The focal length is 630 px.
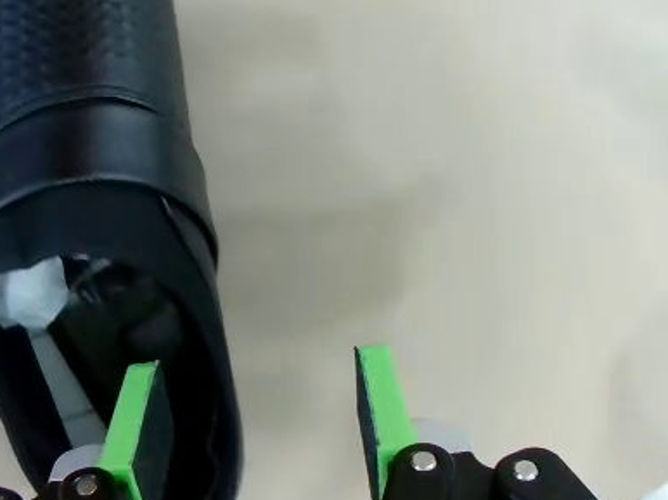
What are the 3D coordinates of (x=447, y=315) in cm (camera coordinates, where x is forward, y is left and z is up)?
(27.7, -5.1, -2.9)

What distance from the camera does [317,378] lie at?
0.264m

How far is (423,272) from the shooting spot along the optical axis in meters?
0.269

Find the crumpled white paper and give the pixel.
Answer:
(30, 294)

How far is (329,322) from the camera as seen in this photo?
0.260 metres

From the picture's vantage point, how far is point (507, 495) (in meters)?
0.099

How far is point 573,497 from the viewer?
0.096m

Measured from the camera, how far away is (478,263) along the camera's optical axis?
10.87 inches

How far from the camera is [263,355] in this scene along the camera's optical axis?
255 millimetres

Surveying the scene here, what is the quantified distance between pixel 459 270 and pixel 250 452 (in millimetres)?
121

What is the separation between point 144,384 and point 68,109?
6.9cm

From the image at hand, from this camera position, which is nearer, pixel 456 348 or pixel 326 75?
pixel 326 75

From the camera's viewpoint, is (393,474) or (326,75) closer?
(393,474)

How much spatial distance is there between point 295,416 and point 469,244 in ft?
0.348

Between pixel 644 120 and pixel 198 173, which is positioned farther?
pixel 644 120

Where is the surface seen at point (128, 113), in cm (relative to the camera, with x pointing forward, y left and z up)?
(14.6, 5.0, 3.4)

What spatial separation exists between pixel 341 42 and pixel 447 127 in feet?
0.188

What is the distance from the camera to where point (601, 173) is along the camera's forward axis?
0.944ft
